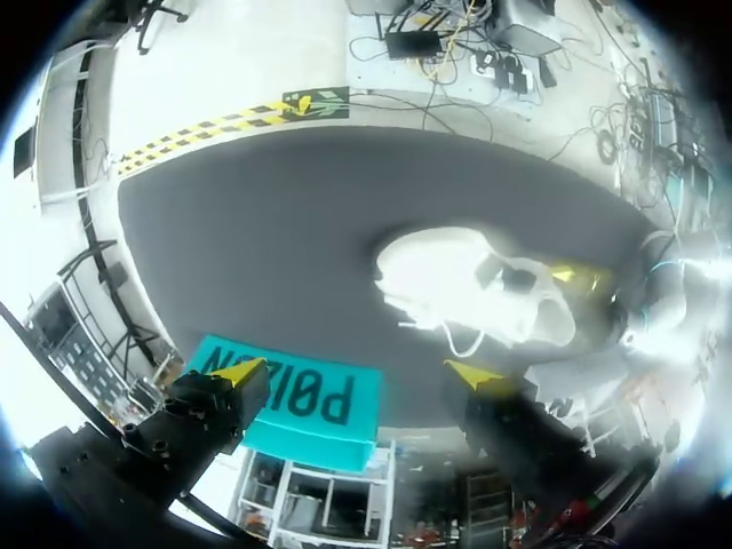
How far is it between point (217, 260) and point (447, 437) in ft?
10.50

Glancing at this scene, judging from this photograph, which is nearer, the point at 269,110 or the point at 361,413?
the point at 361,413

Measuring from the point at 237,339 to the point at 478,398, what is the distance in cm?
50.2

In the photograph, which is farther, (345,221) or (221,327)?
(221,327)

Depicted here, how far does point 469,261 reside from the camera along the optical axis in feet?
0.82

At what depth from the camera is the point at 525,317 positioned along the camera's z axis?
0.722ft

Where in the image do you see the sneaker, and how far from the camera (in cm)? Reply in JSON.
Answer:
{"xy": [474, 287], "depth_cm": 24.3}

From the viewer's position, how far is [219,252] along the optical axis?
0.35 m

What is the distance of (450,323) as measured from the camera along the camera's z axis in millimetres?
275

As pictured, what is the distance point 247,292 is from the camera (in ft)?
1.27

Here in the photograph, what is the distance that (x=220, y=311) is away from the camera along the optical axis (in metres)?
0.43

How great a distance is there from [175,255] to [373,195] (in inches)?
15.24

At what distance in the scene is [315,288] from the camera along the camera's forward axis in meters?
0.36

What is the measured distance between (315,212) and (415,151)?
0.15m

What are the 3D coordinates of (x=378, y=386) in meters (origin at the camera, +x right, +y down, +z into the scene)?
(0.036, 0.202, 0.417)

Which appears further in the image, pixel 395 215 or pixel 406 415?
pixel 406 415

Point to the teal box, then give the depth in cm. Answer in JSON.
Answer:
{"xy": [293, 406], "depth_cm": 36.3}

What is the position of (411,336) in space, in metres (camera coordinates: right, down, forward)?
(0.089, 0.101, 0.395)

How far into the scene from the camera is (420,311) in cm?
25.7
